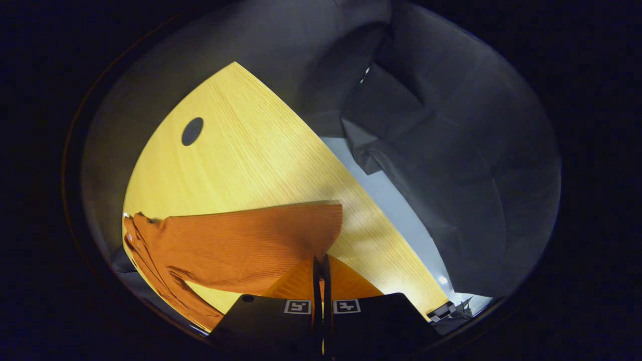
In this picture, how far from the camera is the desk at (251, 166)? 17.5 cm
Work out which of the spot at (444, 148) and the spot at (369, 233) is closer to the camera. the spot at (369, 233)
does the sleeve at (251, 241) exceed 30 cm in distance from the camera no
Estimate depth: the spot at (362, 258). 15.6 cm
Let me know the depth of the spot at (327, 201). 16.5 cm
